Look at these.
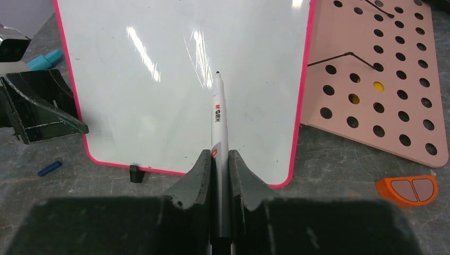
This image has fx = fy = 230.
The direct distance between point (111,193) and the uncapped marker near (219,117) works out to 0.343 metres.
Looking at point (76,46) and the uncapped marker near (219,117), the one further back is point (76,46).
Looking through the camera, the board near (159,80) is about 0.327 metres away.
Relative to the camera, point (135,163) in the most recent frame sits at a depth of 0.392 metres.
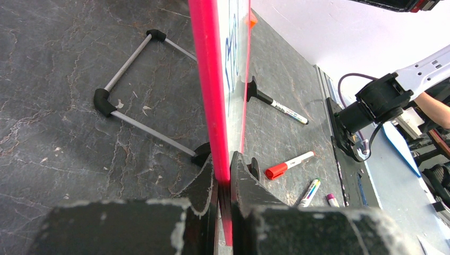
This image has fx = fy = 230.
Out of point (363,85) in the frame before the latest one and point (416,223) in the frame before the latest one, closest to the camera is point (416,223) in the frame before the latest one.
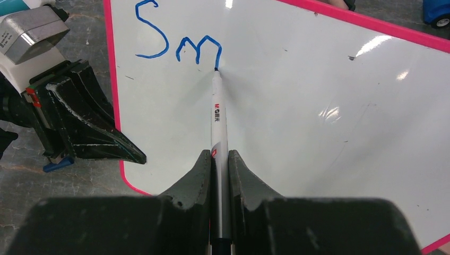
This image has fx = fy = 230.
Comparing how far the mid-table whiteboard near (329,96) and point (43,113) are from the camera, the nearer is the mid-table whiteboard near (329,96).
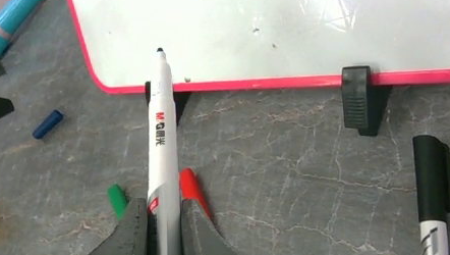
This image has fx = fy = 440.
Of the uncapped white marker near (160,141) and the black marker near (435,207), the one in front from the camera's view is the uncapped white marker.
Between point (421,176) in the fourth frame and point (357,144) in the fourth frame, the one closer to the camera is point (421,176) in the fourth frame.
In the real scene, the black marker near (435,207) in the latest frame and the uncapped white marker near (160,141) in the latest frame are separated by 0.129 metres, point to point.
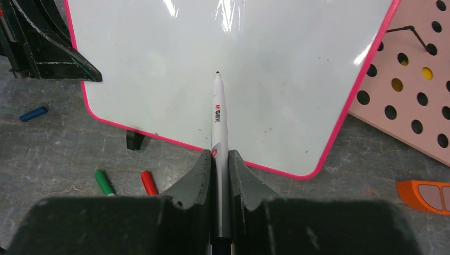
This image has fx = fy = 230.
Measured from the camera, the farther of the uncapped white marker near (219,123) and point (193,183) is the uncapped white marker near (219,123).
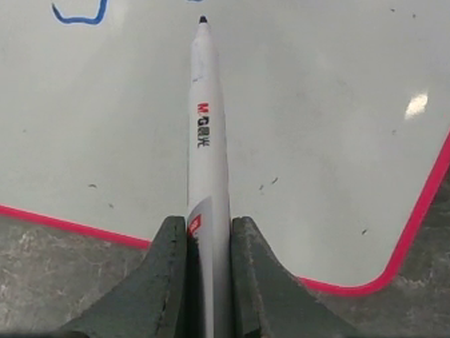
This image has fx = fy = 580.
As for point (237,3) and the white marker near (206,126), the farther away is point (237,3).
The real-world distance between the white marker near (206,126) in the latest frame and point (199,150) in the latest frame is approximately 0.008 metres.
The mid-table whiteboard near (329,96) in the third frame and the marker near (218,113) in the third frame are 0.084 metres apart.
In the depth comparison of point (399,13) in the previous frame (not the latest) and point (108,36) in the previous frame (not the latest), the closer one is point (108,36) in the previous frame (not the latest).
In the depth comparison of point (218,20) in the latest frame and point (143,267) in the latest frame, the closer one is point (143,267) in the latest frame.
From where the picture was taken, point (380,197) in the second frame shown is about 0.483 metres away.
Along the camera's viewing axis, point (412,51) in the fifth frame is 0.322 metres out.
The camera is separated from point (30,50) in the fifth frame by 0.277 metres.
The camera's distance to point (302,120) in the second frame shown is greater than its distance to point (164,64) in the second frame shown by 0.156 metres.
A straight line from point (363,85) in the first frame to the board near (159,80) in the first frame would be 0.325 metres long.
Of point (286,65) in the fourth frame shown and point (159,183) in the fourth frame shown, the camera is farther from point (286,65) in the fourth frame shown.
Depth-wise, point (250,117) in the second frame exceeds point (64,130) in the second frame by 0.168 metres.
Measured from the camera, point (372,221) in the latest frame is 0.279 metres away.
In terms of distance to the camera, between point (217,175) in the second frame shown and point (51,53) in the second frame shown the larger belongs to point (51,53) in the second frame shown.
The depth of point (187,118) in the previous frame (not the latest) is 0.310 metres.
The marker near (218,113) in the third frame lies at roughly 0.150 metres from the camera.
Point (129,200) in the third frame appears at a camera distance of 0.034 metres.
